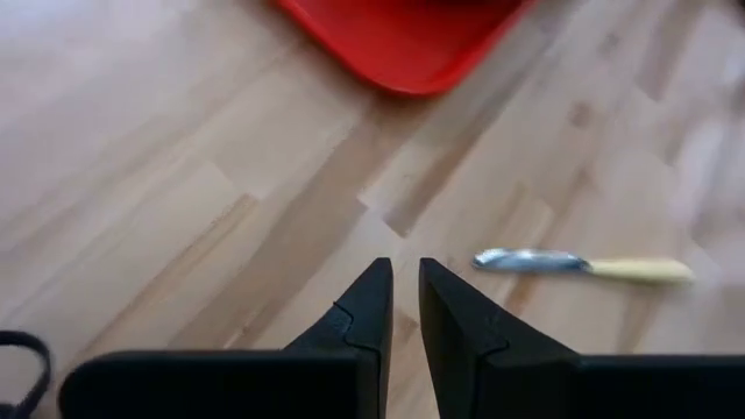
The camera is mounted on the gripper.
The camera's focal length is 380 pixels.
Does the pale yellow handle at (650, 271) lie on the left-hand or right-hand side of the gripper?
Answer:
right
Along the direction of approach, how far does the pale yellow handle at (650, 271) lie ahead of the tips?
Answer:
about 185 mm
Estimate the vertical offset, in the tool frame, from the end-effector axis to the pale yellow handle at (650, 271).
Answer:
down: 99 mm
